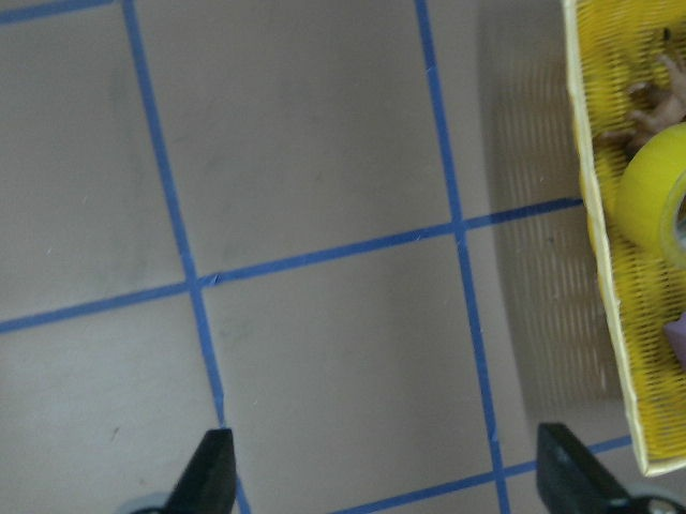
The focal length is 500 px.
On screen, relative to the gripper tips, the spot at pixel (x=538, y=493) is lower.
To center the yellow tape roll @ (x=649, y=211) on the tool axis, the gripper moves 0.228 meters to the right and 0.067 meters up.
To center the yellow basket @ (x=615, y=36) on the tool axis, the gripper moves 0.221 meters to the right and 0.217 meters up.
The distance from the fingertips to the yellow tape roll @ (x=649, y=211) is 0.340 meters.
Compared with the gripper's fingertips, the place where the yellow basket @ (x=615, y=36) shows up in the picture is higher.
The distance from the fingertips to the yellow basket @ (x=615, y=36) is 0.429 meters.
